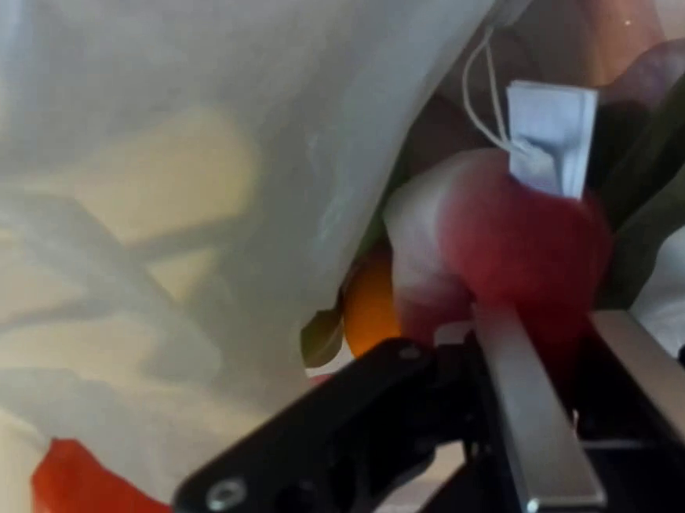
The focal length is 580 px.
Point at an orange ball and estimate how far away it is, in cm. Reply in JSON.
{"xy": [377, 280], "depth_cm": 18.7}
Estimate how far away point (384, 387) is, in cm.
10.5
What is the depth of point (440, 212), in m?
0.140
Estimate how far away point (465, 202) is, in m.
0.136
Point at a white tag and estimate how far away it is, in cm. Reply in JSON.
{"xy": [551, 110], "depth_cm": 12.6}
